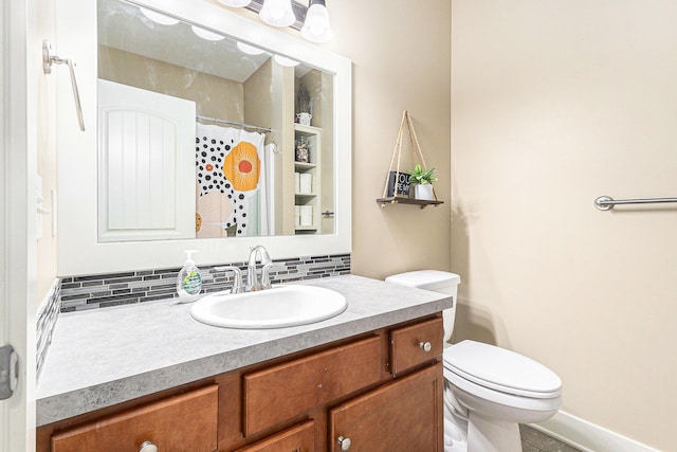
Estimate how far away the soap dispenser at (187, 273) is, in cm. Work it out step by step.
Edges: (190, 250), (188, 302)
Physical size ≈ 16.7 cm
Size in pixels = sqrt((190 - 188)^2 + (302 - 250)^2) = 52 px
Focal length ≈ 330 px
Distance from the camera = focal length * physical size / size in pixels = 330 * 16.7 / 52 = 106.0 cm
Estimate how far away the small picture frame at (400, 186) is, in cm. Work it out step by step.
Edges: (392, 170), (392, 197)
Physical size ≈ 13.7 cm
Size in pixels = 197 - 170 = 27 px
Distance from the camera = focal length * physical size / size in pixels = 330 * 13.7 / 27 = 167.4 cm
